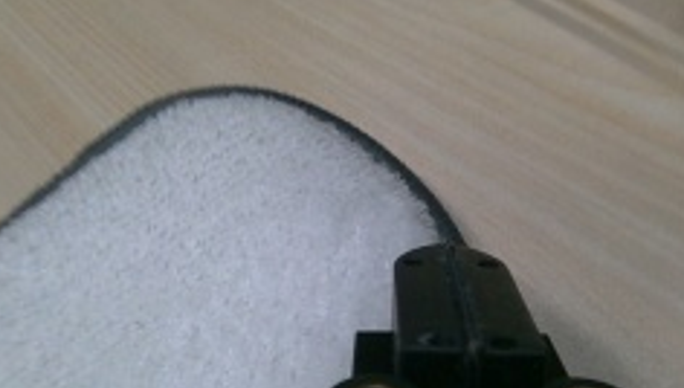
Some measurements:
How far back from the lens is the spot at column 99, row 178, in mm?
Its depth is about 162 mm.

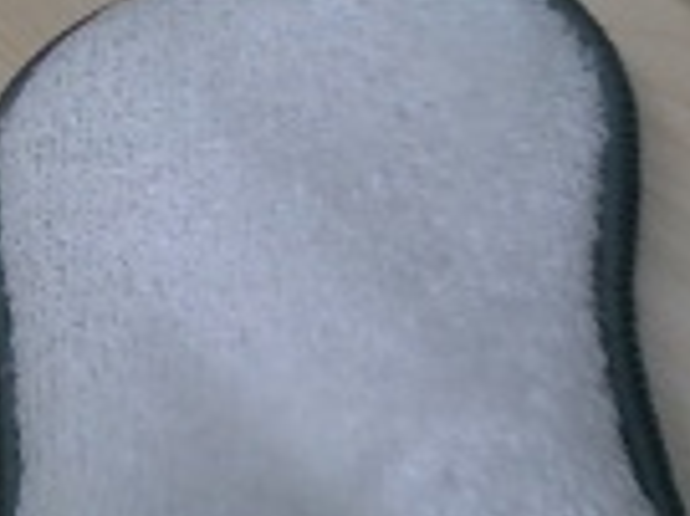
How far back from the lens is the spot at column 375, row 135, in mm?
Its depth is about 173 mm.

